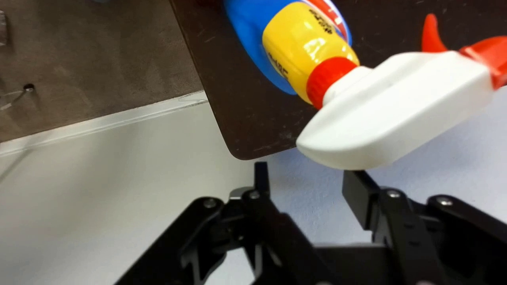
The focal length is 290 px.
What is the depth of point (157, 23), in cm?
105.0
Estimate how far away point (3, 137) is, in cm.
119.0
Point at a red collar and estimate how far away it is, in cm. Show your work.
Pixel: (331, 79)
Edges: (309, 98), (343, 57)
Size in pixels = √((343 − 309)² + (98 − 57)²) = 53 px
Physical size ≈ 2.9 cm
Distance = focal length × physical size ÷ size in pixels = 290 × 2.9 ÷ 53 = 15.9 cm
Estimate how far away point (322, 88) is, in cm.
15.9
